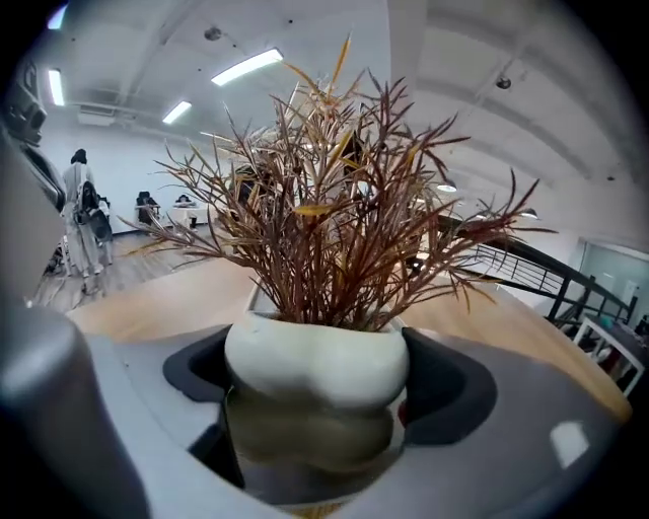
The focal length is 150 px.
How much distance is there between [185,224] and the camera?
2329mm

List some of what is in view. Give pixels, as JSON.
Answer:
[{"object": "fronds", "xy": [305, 234]}]

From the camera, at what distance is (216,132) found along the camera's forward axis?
365.1 centimetres
